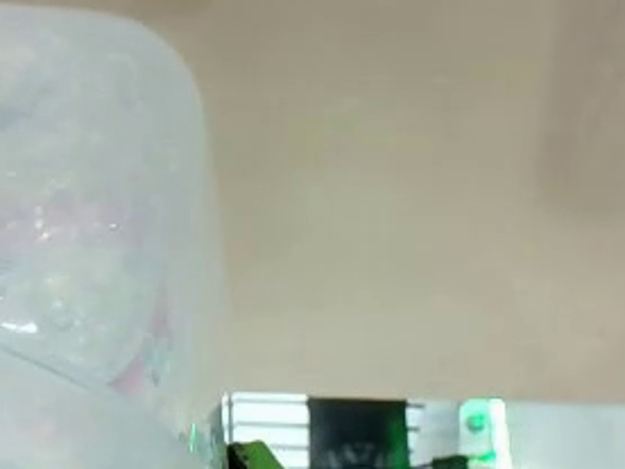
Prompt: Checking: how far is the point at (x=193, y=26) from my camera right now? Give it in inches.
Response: ~11.3 inches

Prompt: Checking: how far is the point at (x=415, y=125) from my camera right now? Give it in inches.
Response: ~12.4 inches

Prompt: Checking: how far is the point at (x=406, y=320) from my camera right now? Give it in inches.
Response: ~15.0 inches

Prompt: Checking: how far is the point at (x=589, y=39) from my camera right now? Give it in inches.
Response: ~11.5 inches

